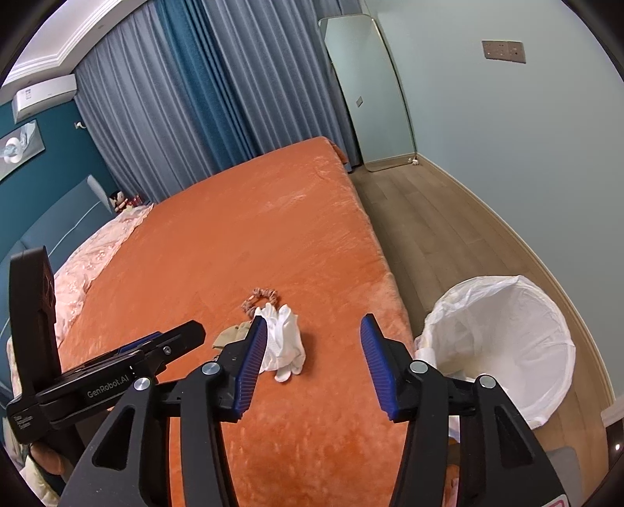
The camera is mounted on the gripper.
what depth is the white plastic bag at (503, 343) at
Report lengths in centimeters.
The depth is 33.9 centimeters.

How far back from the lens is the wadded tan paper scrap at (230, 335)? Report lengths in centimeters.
I'd estimate 38.8 centimeters.

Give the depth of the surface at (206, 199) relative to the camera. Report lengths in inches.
The camera is 43.5 inches from the surface at (206, 199).

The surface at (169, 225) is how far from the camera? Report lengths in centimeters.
Close to 103.9 centimeters.

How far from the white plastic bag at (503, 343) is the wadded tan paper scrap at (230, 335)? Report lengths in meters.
I'd say 0.511 meters.

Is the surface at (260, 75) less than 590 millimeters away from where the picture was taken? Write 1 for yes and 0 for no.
0

